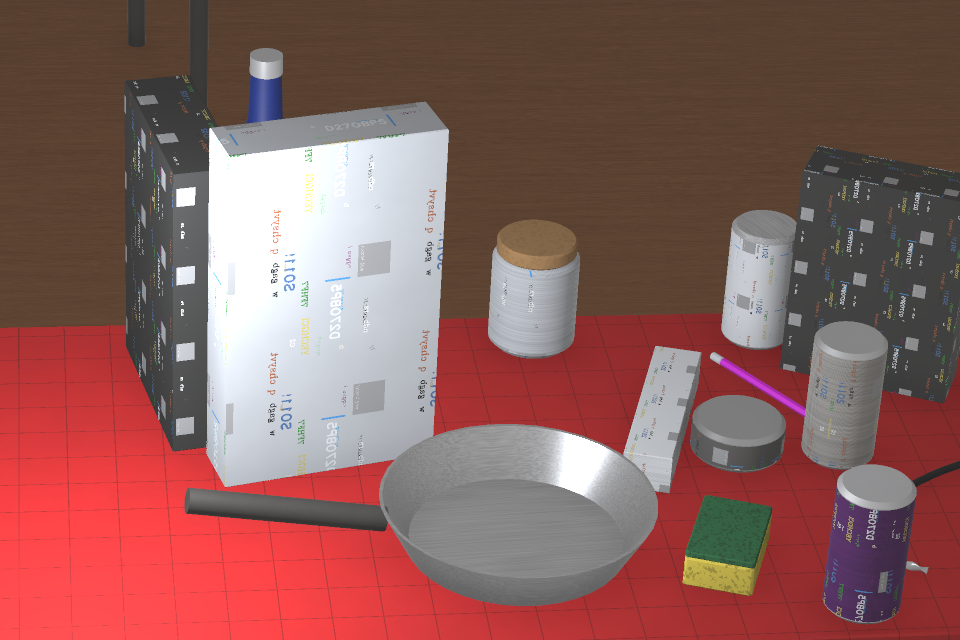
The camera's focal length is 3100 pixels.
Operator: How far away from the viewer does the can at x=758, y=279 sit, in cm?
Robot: 294
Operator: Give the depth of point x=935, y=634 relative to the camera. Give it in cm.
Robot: 260
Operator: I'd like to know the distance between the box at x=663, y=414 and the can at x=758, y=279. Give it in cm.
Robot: 21
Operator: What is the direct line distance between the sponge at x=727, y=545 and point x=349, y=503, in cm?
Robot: 32
